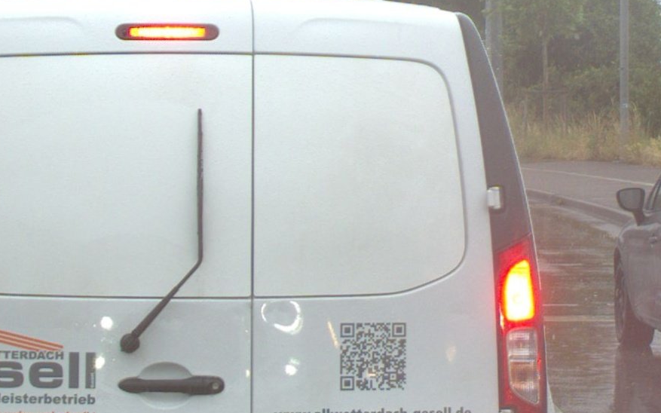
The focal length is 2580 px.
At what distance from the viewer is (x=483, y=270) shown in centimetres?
584

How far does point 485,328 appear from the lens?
585cm

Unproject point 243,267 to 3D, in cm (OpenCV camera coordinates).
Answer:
(-19, 13, 575)

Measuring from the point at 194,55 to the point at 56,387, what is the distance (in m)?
1.05

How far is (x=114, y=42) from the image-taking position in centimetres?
581

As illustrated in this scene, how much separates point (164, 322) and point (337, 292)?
1.28 feet

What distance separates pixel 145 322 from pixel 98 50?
615mm

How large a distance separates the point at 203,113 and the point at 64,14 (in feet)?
1.29

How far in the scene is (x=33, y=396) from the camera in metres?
5.78

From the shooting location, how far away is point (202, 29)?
5.85m

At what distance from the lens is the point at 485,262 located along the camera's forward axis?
5845mm

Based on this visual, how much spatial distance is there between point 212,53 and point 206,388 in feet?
2.48

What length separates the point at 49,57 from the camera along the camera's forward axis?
5.86 meters

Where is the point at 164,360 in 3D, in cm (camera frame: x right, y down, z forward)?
(-37, 34, 577)

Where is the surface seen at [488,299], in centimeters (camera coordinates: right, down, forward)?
(36, 21, 581)

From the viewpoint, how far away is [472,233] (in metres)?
5.82

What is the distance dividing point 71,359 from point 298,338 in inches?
20.1

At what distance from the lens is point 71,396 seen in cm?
576
